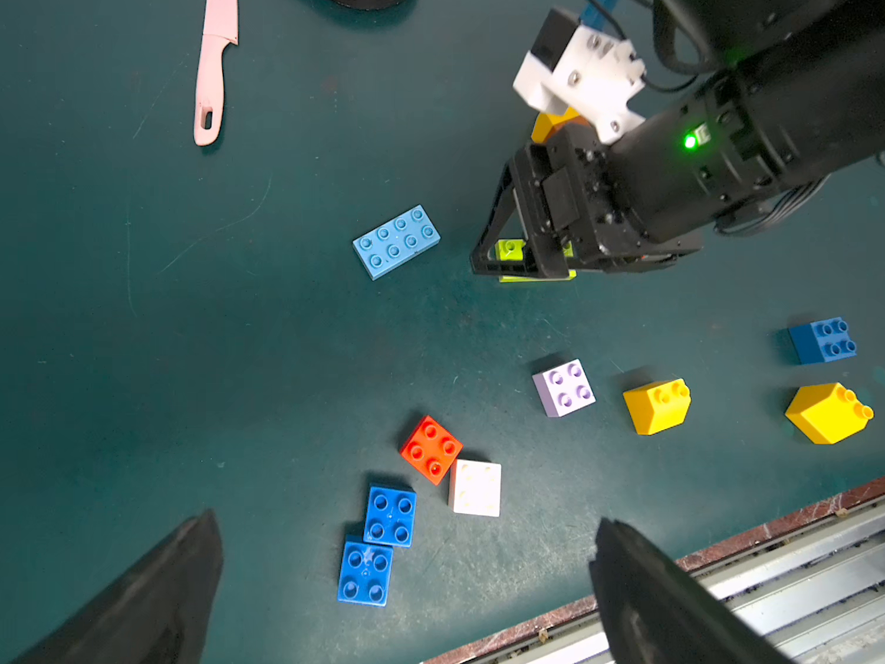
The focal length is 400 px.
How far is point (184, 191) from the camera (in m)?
0.307
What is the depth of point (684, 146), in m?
0.164
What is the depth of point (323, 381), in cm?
28.8
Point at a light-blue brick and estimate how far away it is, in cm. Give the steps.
Location: (404, 236)
Edge pixels: (362, 261), (430, 222)
Apparent span = √((430 − 362)² + (261 − 222)²) = 78 px
Physical span ≈ 6.2 cm
Distance = focal length × physical span ÷ apparent span = 400 × 6.2 ÷ 78 = 31.8 cm
